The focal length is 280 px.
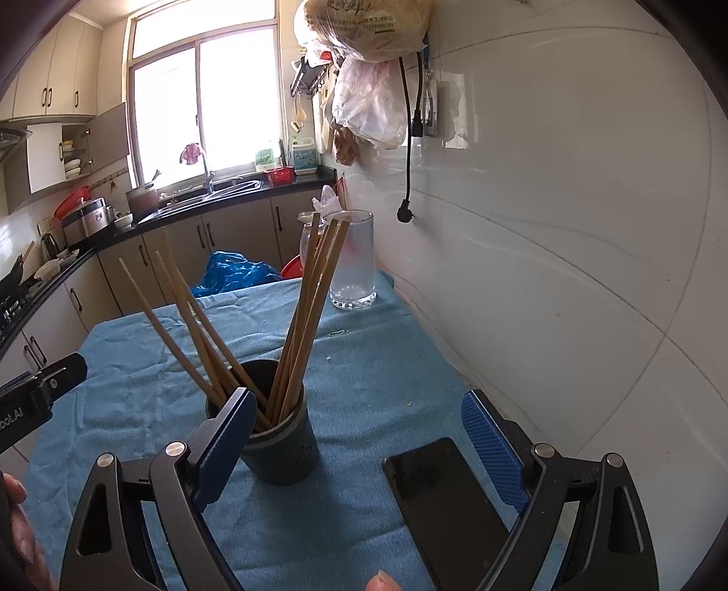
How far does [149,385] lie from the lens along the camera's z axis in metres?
0.322

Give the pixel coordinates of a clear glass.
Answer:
(353, 264)

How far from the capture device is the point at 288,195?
126.4cm

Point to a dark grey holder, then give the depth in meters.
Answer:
[285, 455], 0.195 meters

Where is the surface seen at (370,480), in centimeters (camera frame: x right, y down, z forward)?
(1.1, 15.6, 22.9)

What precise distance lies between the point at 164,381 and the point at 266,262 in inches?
45.87

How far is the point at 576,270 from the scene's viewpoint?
9.79 inches

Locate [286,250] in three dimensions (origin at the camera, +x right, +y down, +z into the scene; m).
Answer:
(-0.377, -0.337, 1.415)

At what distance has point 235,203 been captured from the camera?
3.941ft

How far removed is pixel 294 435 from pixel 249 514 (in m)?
0.108

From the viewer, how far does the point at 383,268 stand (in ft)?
2.968

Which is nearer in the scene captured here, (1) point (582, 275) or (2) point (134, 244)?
(1) point (582, 275)

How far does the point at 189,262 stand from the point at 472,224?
1.377 metres

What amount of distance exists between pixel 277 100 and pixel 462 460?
2.054 m

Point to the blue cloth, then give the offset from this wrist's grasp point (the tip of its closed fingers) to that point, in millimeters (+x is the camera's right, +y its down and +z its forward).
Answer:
[378,373], offset (24, 37, 215)

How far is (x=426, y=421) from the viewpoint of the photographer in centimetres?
28.1

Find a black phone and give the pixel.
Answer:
[442, 505]

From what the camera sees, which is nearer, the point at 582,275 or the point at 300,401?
the point at 300,401

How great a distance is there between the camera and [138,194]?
121.0cm

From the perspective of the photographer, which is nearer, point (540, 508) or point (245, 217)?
point (540, 508)

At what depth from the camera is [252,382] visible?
0.224 m
